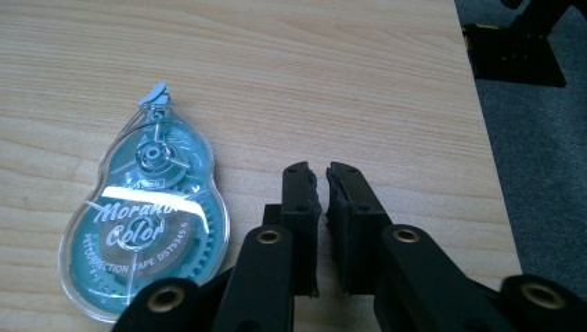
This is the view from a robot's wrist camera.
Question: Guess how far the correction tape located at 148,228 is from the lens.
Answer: 9.4 cm

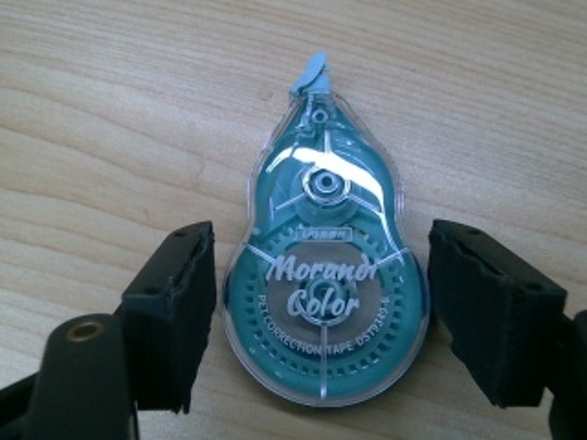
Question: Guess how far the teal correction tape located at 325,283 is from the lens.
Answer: 9.7 cm

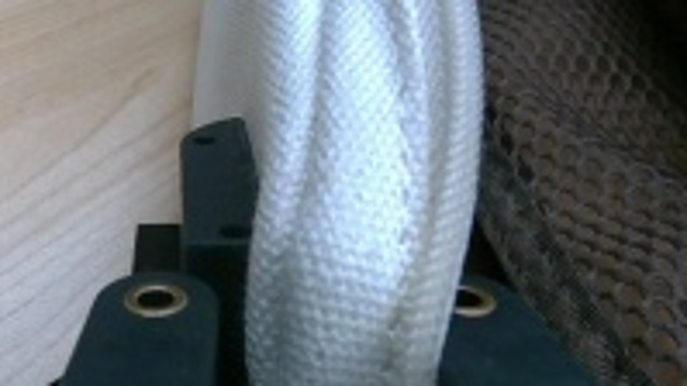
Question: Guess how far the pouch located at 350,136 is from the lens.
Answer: 8.6 cm

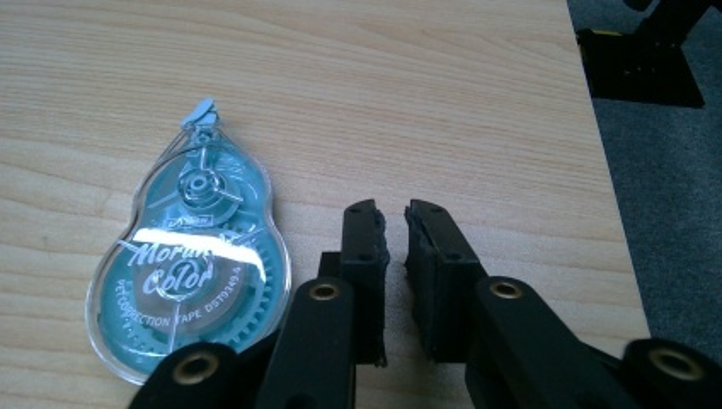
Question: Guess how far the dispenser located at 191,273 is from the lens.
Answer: 9.6 cm

